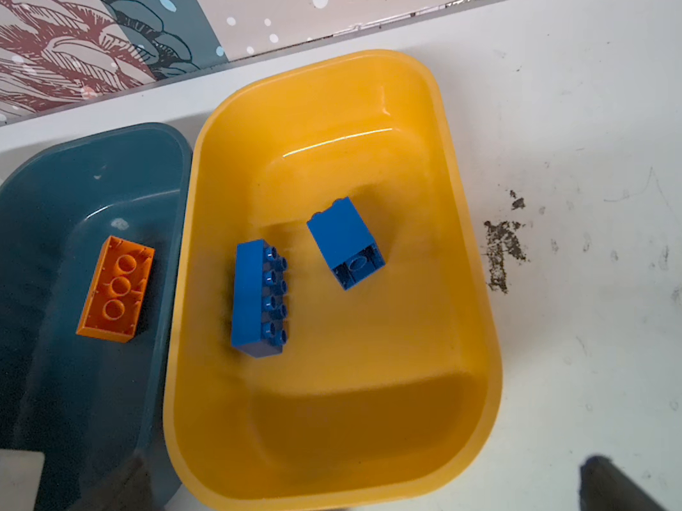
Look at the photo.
The camera is separated from the spot at pixel 551,373 by 234 millimetres.
Seen from the camera, of the spot at pixel 424,277 and the spot at pixel 64,222 the further one is the spot at pixel 64,222.
From where the picture was taken, the spot at pixel 282,210 is about 324 millimetres away.
For the spot at pixel 283,193 versus the spot at pixel 405,80, closer to the camera is the spot at pixel 405,80.
The spot at pixel 426,270 lies at roughly 275 millimetres from the camera.
